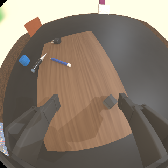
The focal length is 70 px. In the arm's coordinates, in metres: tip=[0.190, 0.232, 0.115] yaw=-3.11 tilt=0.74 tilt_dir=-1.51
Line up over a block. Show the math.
Block: at (109, 102)
Going straight down, the gripper lands at: (89, 104)
Offset right in the image ≈ 0.042 m
Offset up in the image ≈ 0.000 m
Image right, in the arm's axes = (cos(yaw), sin(yaw)) = (cos(-3.11), sin(-3.11)) = (-1.000, -0.032)
Image up, in the arm's axes = (-sin(yaw), cos(yaw)) = (0.032, -1.000)
Move = offset right · image right + offset up · image up = 0.042 · (-1.000, -0.032) + 0.000 · (0.032, -1.000) = (-0.042, -0.001) m
New position = tip + move = (0.190, 0.232) + (-0.042, -0.001) = (0.148, 0.231) m
Length of the move = √((-0.042)² + (-0.001)²) = 0.042 m
Lined up before the move (within 0.02 m)? 0.042 ≥ 0.02, so no
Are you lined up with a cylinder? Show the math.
Cylinder: at (24, 60)
Going straight down, the gripper lands at: (89, 104)
Offset right in the image ≈ -0.265 m
Offset up in the image ≈ 0.155 m
Image right, in the arm's axes = (cos(yaw), sin(yaw)) = (cos(-3.11), sin(-3.11)) = (-1.000, -0.032)
Image up, in the arm's axes = (-sin(yaw), cos(yaw)) = (0.032, -1.000)
Move = offset right · image right + offset up · image up = -0.265 · (-1.000, -0.032) + 0.155 · (0.032, -1.000) = (0.270, -0.147) m
New position = tip + move = (0.190, 0.232) + (0.270, -0.147) = (0.460, 0.085) m
Length of the move = √(0.270² + (-0.147)²) = 0.307 m
Lined up (within 0.02 m)? 0.307 ≥ 0.02, so no
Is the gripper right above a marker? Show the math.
Marker: at (38, 64)
Going straight down, the gripper lands at: (89, 104)
Offset right in the image ≈ -0.177 m
Offset up in the image ≈ 0.128 m
Image right, in the arm's axes = (cos(yaw), sin(yaw)) = (cos(-3.11), sin(-3.11)) = (-1.000, -0.032)
Image up, in the arm's axes = (-sin(yaw), cos(yaw)) = (0.032, -1.000)
Move = offset right · image right + offset up · image up = -0.177 · (-1.000, -0.032) + 0.128 · (0.032, -1.000) = (0.181, -0.122) m
New position = tip + move = (0.190, 0.232) + (0.181, -0.122) = (0.371, 0.110) m
Length of the move = √(0.181² + (-0.122)²) = 0.218 m
Lined up (within 0.02 m)? 0.218 ≥ 0.02, so no
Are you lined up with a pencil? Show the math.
Pencil: at (61, 62)
Going straight down, the gripper lands at: (89, 104)
Offset right in the image ≈ -0.082 m
Offset up in the image ≈ 0.121 m
Image right, in the arm's axes = (cos(yaw), sin(yaw)) = (cos(-3.11), sin(-3.11)) = (-1.000, -0.032)
Image up, in the arm's axes = (-sin(yaw), cos(yaw)) = (0.032, -1.000)
Move = offset right · image right + offset up · image up = -0.082 · (-1.000, -0.032) + 0.121 · (0.032, -1.000) = (0.086, -0.118) m
New position = tip + move = (0.190, 0.232) + (0.086, -0.118) = (0.276, 0.114) m
Length of the move = √(0.086² + (-0.118)²) = 0.146 m
Lined up (within 0.02 m)? 0.146 ≥ 0.02, so no
